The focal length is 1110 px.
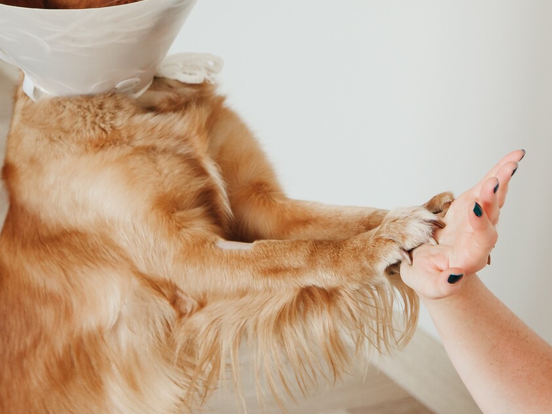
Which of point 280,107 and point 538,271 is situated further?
point 280,107

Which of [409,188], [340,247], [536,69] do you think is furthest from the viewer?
[409,188]

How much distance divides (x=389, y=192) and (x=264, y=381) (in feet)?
2.79

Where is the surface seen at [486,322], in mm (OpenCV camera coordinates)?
(276, 151, 1457)

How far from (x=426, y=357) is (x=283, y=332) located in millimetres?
992

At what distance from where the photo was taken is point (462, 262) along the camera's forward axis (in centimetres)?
133

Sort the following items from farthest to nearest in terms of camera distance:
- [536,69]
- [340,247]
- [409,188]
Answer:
[409,188] → [536,69] → [340,247]

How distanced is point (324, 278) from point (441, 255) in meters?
0.20

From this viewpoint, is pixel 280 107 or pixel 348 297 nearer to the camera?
pixel 348 297

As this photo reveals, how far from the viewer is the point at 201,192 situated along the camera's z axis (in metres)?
1.66

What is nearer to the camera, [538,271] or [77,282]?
[77,282]

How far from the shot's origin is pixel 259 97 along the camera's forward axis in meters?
2.98

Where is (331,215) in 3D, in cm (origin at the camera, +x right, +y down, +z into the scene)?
(8, 1, 167)

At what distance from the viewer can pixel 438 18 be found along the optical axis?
7.55 feet

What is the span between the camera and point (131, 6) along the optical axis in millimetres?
1470

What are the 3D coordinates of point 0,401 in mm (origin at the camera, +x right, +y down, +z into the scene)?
(-436, 310, 1775)

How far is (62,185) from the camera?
5.52 ft

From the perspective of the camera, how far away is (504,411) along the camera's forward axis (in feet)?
4.75

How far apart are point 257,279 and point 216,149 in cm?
30

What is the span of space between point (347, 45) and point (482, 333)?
127 centimetres

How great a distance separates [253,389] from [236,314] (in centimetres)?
105

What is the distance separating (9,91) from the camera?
4192mm

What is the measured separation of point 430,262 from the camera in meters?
1.38
